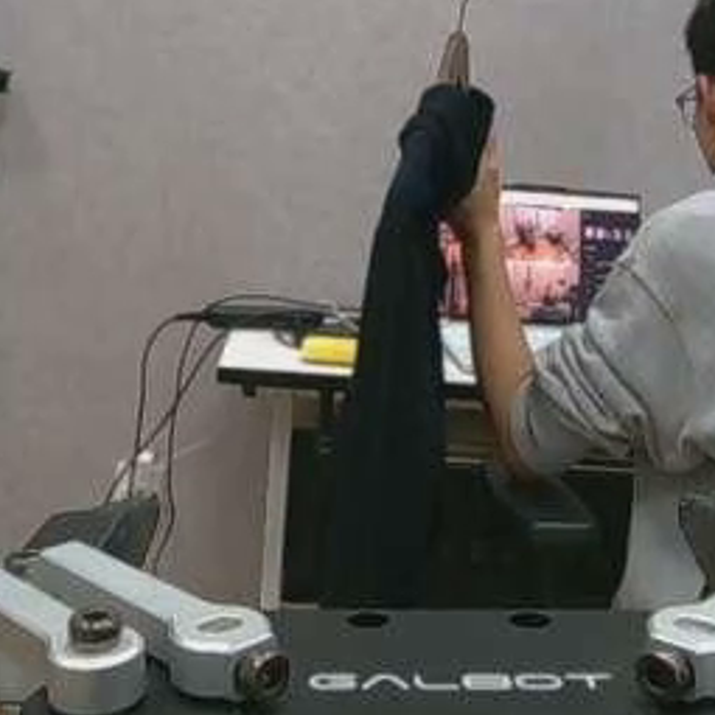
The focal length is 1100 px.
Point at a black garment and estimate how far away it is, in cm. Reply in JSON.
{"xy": [391, 438], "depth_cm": 98.2}
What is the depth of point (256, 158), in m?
1.932
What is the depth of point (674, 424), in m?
0.989
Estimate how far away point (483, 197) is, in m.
1.099
